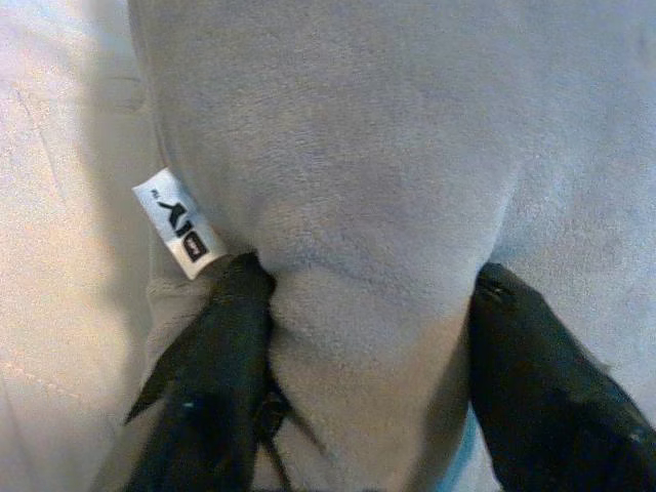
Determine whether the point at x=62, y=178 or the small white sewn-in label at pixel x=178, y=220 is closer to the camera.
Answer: The nearer one is the small white sewn-in label at pixel x=178, y=220.
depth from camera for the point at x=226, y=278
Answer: Roughly 8.4 centimetres from the viewpoint.
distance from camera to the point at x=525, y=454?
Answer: The camera is 6.9 centimetres from the point at x=525, y=454.
